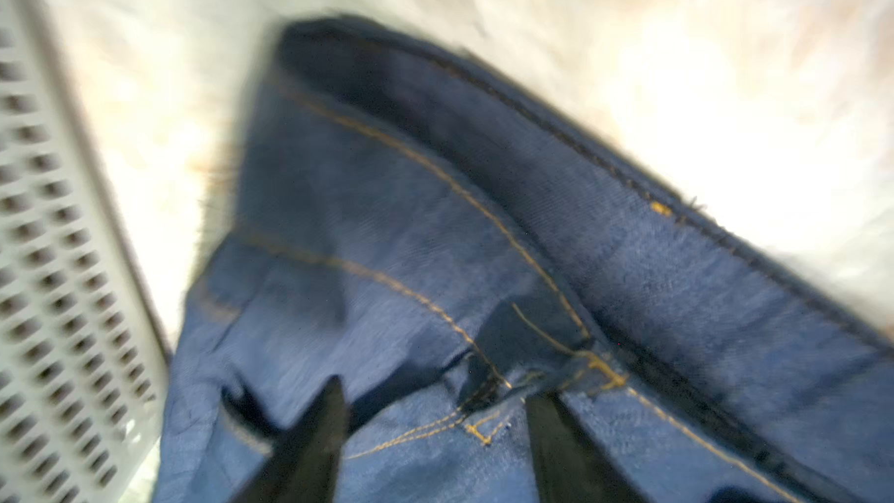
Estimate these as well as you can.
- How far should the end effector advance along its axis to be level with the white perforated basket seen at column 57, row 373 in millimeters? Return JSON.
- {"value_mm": 29}
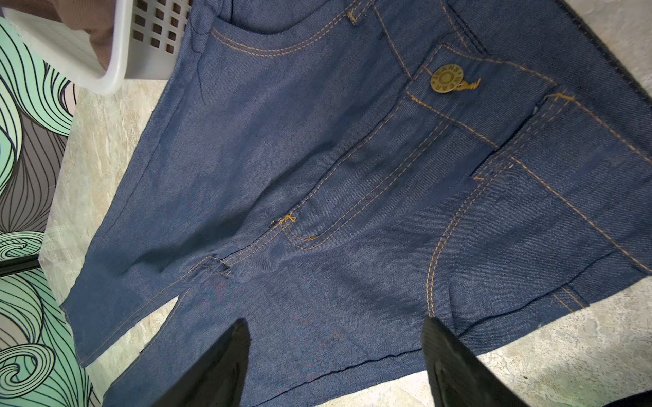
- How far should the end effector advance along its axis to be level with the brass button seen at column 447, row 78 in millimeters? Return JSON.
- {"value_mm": 122}
